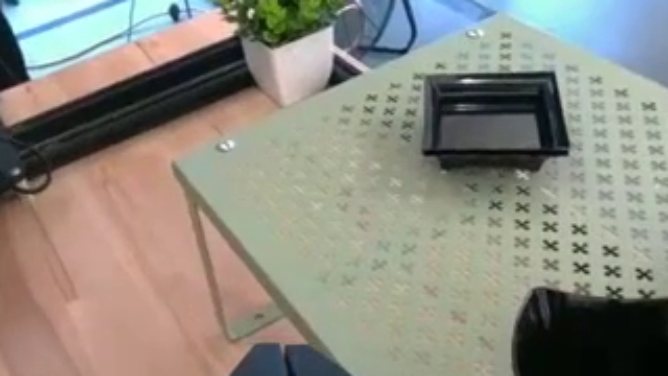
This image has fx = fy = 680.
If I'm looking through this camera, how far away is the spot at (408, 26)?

93.2 in

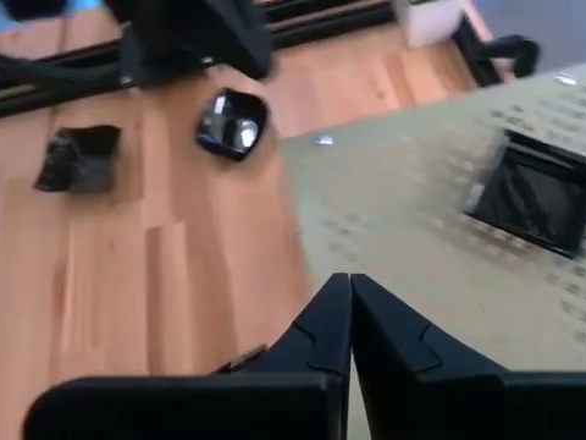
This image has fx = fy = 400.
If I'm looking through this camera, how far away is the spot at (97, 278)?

16.9 in

